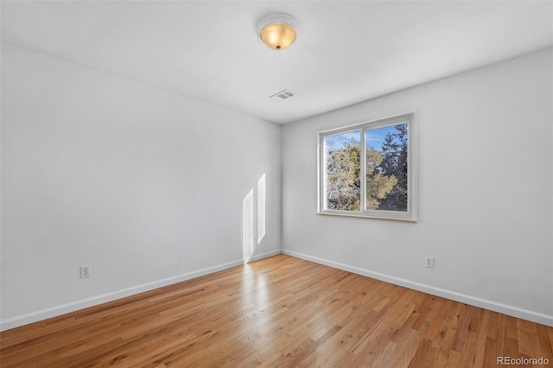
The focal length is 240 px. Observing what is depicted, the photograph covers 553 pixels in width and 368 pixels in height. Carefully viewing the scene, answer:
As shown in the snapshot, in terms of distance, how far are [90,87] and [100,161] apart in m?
0.76

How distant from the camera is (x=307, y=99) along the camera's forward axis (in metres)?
3.32

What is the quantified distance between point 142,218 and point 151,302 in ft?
3.10

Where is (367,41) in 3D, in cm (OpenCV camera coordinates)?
(78, -122, 204)

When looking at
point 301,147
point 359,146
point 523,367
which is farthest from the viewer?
point 301,147

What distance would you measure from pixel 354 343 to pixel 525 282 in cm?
175

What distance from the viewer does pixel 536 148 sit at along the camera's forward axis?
217cm

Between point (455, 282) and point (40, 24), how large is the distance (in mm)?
4482

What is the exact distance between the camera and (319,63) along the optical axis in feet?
7.85

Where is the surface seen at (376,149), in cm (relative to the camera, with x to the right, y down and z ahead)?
(140, -48, 336)

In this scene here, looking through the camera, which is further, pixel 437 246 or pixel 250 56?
pixel 437 246

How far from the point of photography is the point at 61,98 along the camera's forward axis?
233 cm

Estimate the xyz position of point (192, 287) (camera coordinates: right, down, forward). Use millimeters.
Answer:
(-1045, 1280, 2965)

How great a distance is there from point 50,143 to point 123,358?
2.02 meters

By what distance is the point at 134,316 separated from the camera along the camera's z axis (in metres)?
2.28

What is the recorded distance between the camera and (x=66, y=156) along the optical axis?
7.72 feet

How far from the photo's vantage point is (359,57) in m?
2.29

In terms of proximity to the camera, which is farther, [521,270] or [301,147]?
[301,147]

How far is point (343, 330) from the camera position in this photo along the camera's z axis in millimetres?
2035

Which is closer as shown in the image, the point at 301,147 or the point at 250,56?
the point at 250,56

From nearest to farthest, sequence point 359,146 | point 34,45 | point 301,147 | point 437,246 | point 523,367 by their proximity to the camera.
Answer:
point 523,367
point 34,45
point 437,246
point 359,146
point 301,147

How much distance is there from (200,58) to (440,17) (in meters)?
2.03

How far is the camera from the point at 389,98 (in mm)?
3123
